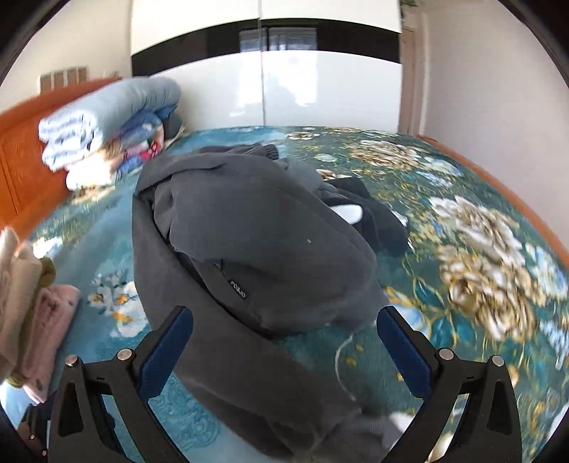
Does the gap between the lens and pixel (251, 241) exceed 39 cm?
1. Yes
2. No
2.
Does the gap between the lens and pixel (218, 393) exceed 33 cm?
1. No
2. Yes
1.
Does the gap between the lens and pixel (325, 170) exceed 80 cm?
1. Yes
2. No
2.
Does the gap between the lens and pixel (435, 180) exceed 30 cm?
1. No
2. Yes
2.
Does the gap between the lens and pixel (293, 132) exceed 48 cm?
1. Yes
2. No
1.
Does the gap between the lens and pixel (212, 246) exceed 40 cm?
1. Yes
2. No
2.
